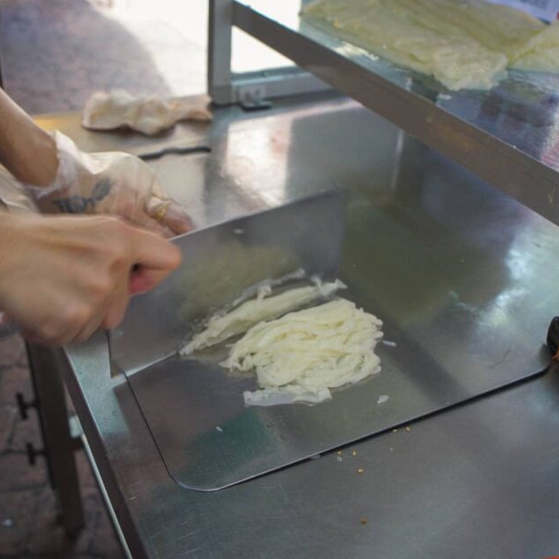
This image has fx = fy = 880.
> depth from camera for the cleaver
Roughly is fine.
730 millimeters
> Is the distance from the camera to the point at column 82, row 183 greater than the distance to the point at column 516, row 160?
Yes
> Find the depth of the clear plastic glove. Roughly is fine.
782 millimeters
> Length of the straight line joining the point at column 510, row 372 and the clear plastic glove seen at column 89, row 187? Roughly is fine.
397 millimeters
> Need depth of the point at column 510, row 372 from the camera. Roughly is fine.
690 millimeters
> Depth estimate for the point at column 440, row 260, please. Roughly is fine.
818 millimeters
